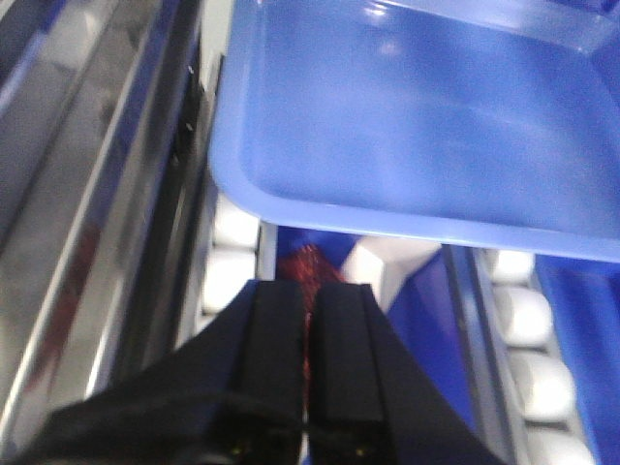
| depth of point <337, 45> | 33.9 cm |
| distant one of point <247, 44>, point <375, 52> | Point <375, 52> |
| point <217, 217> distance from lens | 29.9 cm |
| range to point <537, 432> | 23.4 cm |
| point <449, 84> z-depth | 35.2 cm |
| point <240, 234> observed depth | 29.5 cm |
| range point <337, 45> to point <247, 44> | 10.1 cm |
